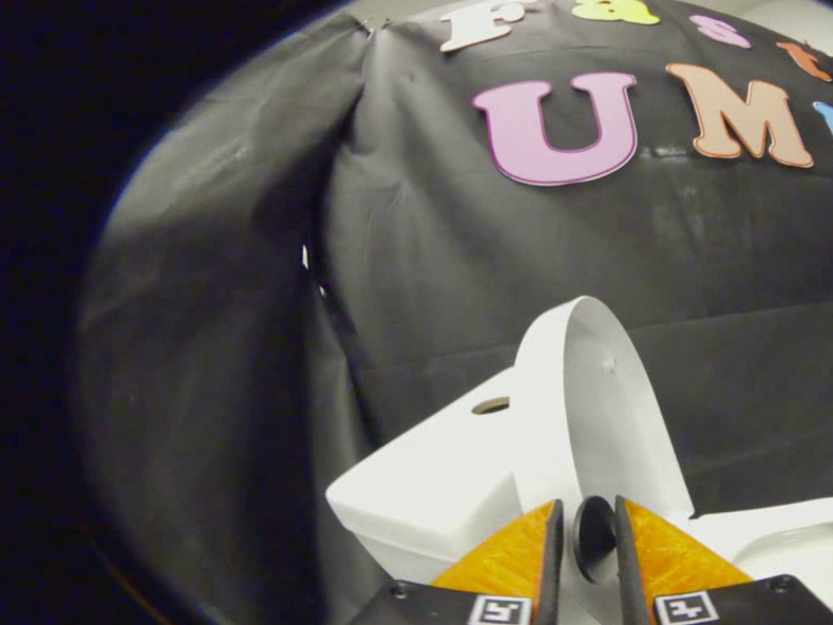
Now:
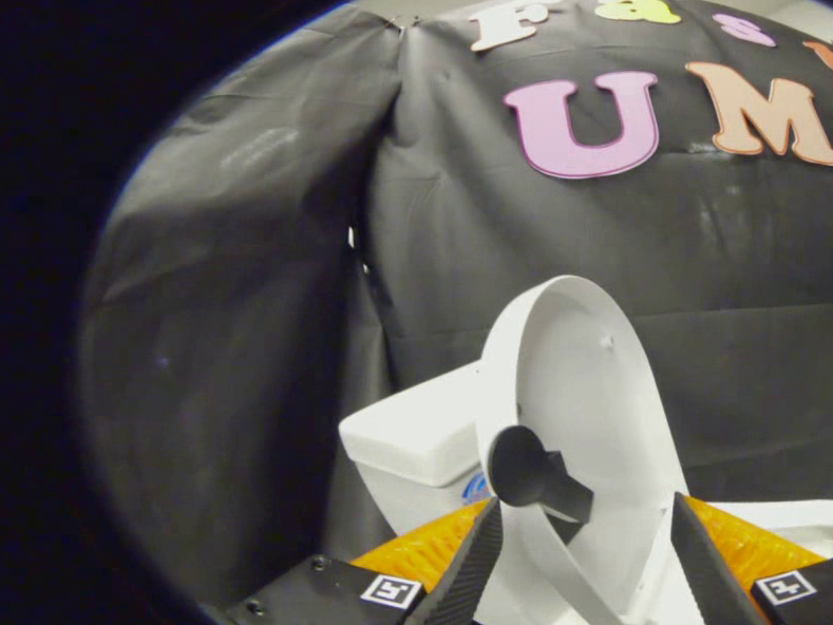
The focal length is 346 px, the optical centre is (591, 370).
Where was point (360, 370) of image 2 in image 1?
[328, 409]
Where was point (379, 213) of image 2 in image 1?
[336, 229]
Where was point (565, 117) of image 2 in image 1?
[539, 120]
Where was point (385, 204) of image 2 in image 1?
[343, 218]
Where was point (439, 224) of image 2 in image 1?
[402, 238]
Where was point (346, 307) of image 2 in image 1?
[305, 338]
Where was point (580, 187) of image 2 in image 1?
[554, 194]
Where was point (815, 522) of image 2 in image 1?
[820, 520]
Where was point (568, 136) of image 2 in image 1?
[542, 141]
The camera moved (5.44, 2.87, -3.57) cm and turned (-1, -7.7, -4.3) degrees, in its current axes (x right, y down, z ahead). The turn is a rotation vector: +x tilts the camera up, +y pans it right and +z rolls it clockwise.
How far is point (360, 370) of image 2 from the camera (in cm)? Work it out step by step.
Same point in image 1: (328, 409)
Lens distortion: too large to triangulate
Depth by eye ≈ 56.9 cm
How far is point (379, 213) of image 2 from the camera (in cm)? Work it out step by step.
Same point in image 1: (336, 229)
Lens distortion: too large to triangulate
Depth by eye ≈ 55.8 cm
